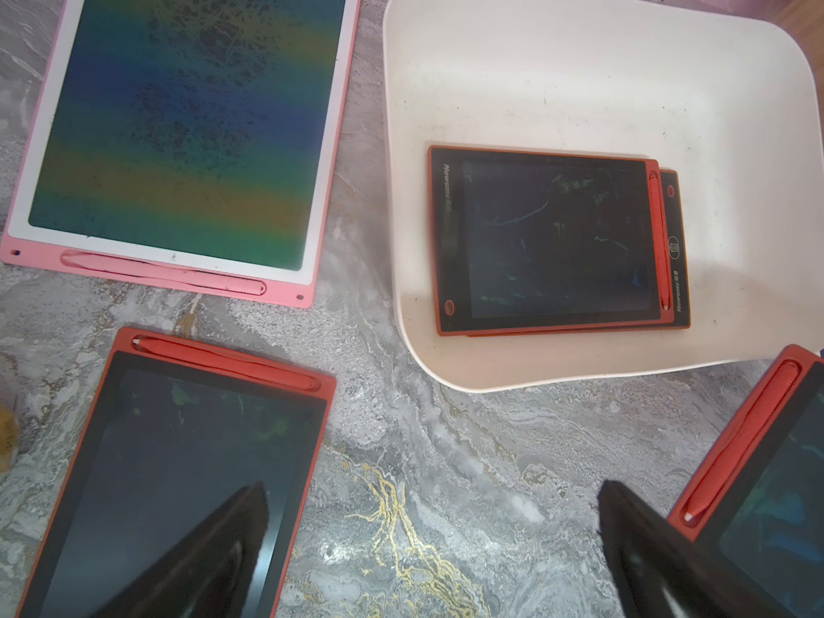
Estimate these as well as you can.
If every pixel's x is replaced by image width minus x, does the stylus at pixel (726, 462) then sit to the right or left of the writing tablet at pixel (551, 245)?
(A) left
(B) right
A
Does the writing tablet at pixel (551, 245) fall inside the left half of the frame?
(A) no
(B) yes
A
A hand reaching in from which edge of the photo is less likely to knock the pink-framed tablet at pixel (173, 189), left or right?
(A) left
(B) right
B
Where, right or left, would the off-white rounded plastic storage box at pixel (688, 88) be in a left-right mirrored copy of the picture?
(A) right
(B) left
B
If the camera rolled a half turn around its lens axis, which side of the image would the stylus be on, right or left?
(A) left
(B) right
A
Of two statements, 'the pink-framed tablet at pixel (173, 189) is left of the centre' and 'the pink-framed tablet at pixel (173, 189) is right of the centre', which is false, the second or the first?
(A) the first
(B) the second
B
